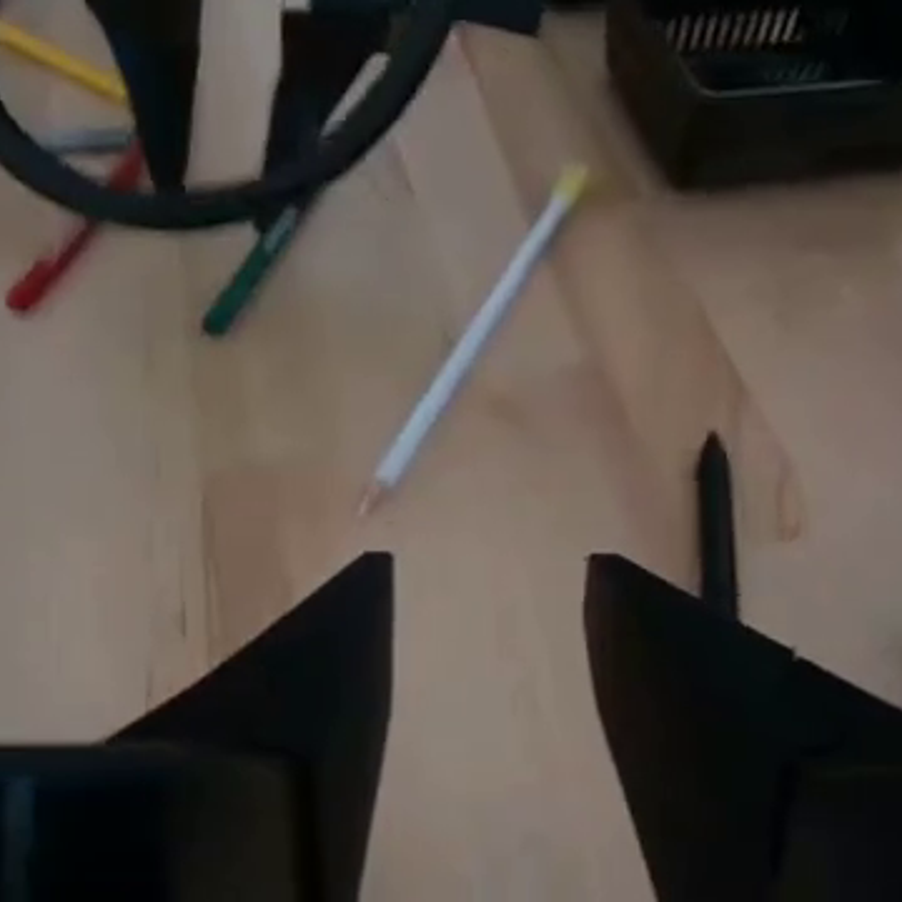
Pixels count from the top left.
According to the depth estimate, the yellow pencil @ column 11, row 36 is 14.2 inches from the camera.
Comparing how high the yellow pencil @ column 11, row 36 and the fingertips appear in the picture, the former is higher.
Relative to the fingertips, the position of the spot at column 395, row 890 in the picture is lower.
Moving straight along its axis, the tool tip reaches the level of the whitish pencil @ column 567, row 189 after 9.7 inches.
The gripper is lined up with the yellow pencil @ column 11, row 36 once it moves 7.9 inches left and 4.3 inches up.
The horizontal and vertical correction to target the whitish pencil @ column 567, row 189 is 1.7 inches right and 1.8 inches up.
